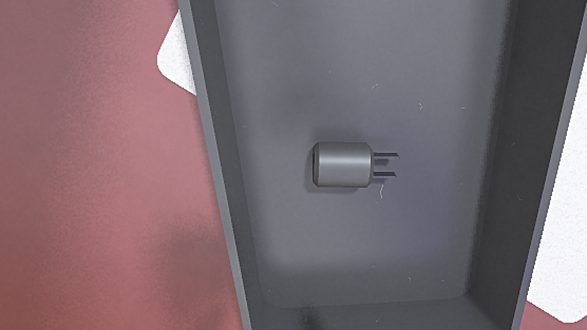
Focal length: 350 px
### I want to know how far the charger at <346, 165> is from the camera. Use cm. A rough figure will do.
20 centimetres

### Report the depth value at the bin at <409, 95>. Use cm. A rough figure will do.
21 centimetres

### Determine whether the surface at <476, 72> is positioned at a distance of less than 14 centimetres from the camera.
nope

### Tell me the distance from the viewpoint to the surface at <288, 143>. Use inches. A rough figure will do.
9 inches

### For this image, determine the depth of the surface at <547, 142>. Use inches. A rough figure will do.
7 inches

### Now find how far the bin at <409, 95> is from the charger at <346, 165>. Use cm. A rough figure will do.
6 centimetres

